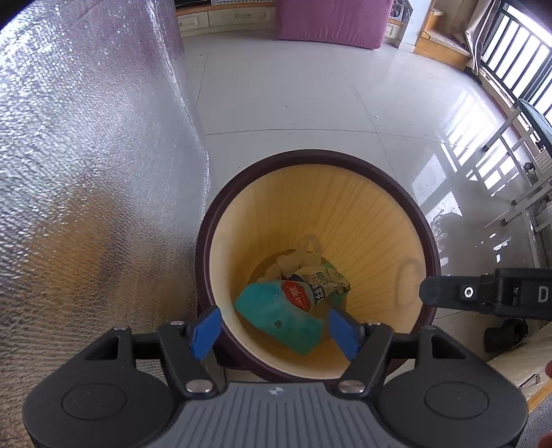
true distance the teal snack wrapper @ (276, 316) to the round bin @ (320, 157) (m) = 0.192
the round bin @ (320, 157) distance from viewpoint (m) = 0.267
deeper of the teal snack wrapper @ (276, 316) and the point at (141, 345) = teal snack wrapper @ (276, 316)
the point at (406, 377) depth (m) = 0.061
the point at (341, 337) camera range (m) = 0.113
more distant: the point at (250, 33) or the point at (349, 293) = point at (250, 33)
